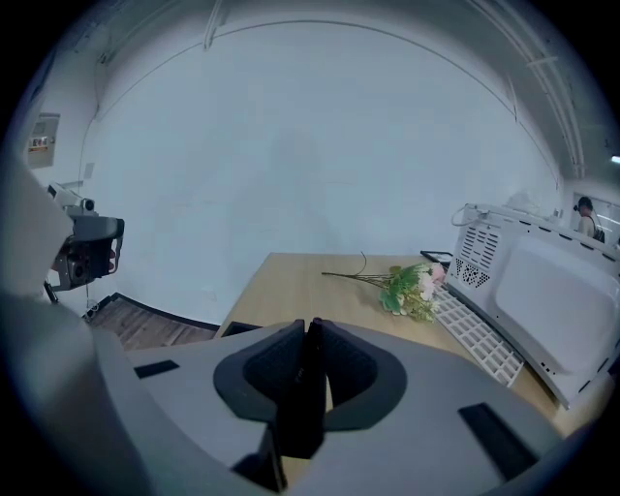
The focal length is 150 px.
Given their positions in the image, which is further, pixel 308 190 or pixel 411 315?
pixel 308 190

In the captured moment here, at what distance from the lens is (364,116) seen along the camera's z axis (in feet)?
1.746

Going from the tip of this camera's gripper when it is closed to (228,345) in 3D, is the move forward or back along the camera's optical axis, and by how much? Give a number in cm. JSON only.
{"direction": "back", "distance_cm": 3.8}

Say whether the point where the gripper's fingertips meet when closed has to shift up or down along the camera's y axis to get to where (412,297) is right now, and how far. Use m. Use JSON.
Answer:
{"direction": "down", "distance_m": 0.053}

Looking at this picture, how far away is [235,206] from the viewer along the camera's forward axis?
680mm

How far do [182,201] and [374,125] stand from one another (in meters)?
1.095

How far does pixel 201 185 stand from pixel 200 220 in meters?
0.193

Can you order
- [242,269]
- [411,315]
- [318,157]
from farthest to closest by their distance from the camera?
1. [242,269]
2. [318,157]
3. [411,315]

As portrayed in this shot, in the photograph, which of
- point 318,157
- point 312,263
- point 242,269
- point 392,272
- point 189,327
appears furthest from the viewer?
point 189,327

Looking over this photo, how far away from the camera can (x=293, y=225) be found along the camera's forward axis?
2.353ft

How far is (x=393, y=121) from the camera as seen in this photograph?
53.2 cm

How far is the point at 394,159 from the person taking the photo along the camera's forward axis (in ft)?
1.975

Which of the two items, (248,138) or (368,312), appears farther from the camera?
(248,138)

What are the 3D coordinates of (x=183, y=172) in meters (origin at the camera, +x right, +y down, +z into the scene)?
(-0.710, -0.415, 0.602)

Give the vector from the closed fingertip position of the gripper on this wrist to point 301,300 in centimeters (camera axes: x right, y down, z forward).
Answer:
(-1.7, 7.3, 22.8)

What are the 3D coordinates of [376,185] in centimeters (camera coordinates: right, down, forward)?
(31.6, -30.4, 64.9)

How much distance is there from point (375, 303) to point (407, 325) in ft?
0.294

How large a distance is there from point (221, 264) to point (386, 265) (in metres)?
0.870

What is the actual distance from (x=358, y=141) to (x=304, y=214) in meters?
0.437

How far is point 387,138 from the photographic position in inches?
22.28

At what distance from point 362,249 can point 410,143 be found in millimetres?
617

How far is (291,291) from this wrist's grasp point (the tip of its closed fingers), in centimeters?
27.2

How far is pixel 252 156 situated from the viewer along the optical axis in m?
0.599

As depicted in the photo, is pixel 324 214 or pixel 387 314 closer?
pixel 387 314

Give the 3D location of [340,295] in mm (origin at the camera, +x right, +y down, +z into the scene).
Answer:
(73, 123, 358)

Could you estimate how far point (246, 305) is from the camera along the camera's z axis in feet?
0.988

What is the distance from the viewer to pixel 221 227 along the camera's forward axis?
0.714 m
